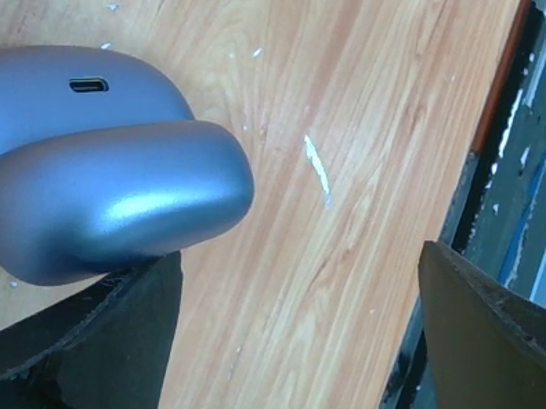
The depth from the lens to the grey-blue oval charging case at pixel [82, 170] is 11.1 cm.
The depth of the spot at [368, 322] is 28.2 cm.
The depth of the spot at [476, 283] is 10.9 cm.
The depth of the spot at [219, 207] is 12.9 cm.
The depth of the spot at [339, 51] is 22.2 cm.
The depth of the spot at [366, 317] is 28.0 cm.
